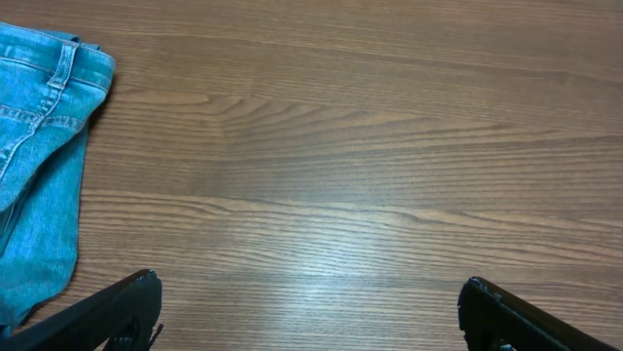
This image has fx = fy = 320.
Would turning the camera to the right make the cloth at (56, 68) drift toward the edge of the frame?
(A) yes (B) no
A
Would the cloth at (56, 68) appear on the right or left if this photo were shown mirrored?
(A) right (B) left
A
